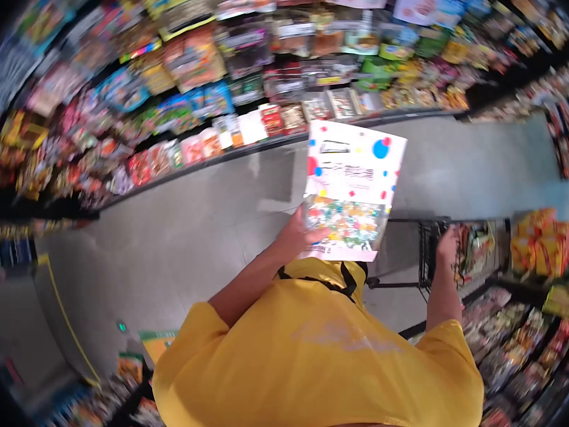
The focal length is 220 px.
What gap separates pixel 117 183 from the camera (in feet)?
3.982

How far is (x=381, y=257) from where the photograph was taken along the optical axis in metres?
1.391

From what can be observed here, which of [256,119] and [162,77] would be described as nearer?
[162,77]

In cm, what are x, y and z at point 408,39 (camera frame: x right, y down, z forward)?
(51.5, -73.2, 58.6)

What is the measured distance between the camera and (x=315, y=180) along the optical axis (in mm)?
363

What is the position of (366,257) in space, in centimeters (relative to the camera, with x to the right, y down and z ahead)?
(16.3, 8.7, 40.9)

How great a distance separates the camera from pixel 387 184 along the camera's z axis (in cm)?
35.9

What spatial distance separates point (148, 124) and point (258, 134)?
63.6cm

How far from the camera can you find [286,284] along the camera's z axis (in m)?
0.425

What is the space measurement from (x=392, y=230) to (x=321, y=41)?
47.31 inches

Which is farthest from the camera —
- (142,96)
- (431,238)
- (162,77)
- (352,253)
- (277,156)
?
(277,156)

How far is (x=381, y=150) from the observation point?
34.2 cm

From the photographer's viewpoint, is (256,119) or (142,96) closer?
(142,96)

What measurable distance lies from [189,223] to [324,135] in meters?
1.326

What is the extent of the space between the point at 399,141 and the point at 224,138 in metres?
1.107

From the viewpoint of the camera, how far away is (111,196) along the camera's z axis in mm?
1287

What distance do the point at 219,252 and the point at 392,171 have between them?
1.317 m

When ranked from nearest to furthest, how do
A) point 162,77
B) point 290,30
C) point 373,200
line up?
1. point 373,200
2. point 290,30
3. point 162,77

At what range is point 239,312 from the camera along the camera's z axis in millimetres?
365

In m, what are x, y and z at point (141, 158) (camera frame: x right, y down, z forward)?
(-0.947, -0.353, 1.192)

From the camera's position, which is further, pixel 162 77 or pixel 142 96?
pixel 142 96

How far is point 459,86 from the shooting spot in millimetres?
912

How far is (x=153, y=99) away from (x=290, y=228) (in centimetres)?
99.1
